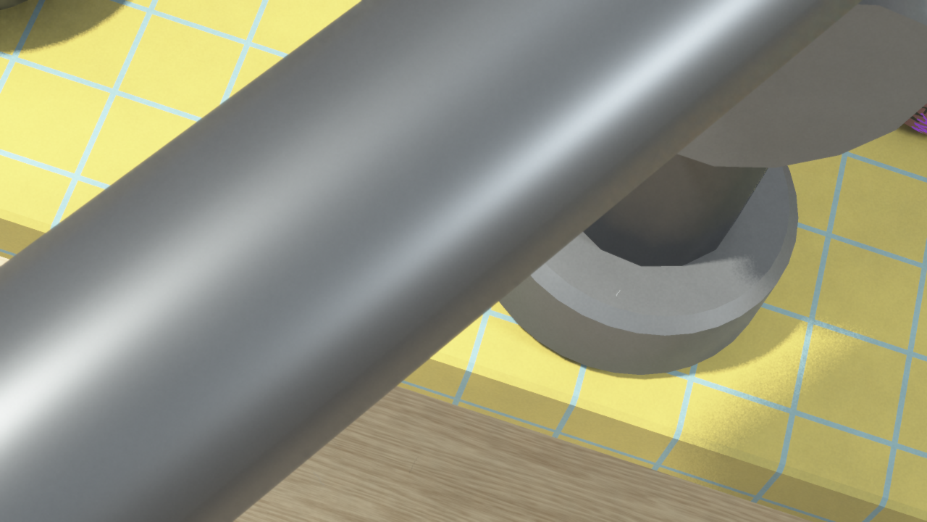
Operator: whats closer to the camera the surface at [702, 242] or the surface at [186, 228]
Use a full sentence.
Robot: Looking at the surface at [702, 242] and the surface at [186, 228], the camera sits closer to the surface at [186, 228].
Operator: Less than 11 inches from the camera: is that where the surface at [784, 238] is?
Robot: Nope.
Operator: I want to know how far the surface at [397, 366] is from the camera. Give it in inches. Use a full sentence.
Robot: Judging by eye, the surface at [397, 366] is 11.8 inches from the camera.
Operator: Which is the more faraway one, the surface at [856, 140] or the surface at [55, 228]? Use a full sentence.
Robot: Between the surface at [856, 140] and the surface at [55, 228], the more distant from the lens is the surface at [856, 140].
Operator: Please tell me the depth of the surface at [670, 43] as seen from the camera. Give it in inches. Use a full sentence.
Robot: The surface at [670, 43] appears at a camera distance of 12.1 inches.
